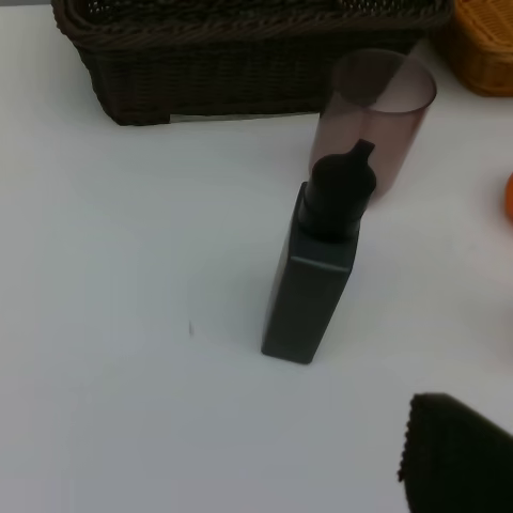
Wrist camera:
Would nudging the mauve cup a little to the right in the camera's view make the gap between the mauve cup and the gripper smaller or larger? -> larger
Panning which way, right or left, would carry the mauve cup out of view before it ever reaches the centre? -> left
